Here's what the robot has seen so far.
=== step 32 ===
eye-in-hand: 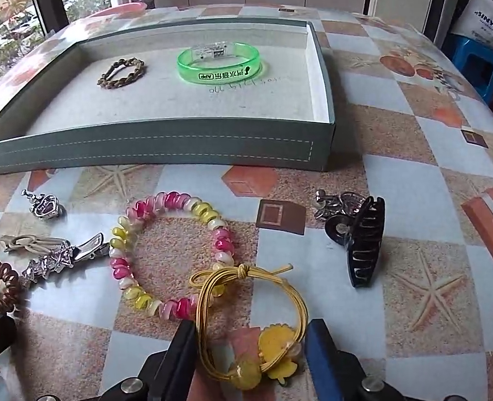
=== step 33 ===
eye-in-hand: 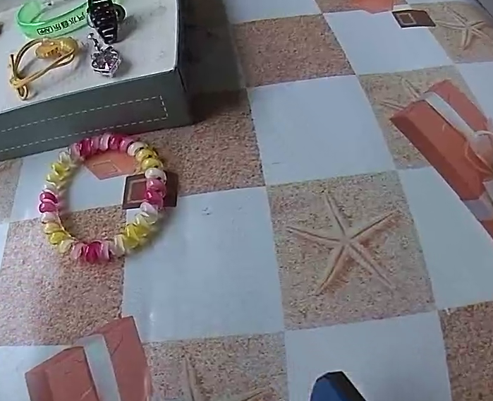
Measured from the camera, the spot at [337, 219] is 7.1 in away.
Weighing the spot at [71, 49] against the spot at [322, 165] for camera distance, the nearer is the spot at [322, 165].
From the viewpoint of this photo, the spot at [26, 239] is 7.4 in away.
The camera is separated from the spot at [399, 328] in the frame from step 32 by 4.6 in.
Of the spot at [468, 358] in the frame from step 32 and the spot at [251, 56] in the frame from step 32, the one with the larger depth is the spot at [251, 56] in the frame from step 32.
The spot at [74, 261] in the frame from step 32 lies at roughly 5.5 in from the camera.
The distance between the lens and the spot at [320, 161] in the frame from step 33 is 7.8 in.
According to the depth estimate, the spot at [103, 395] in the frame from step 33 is 5.7 in from the camera.
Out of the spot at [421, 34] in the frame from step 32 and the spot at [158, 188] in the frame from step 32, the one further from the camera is the spot at [421, 34] in the frame from step 32.
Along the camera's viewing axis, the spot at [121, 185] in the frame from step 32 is 7.0 in out.
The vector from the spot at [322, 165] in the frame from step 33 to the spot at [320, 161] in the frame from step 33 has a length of 0.1 in.
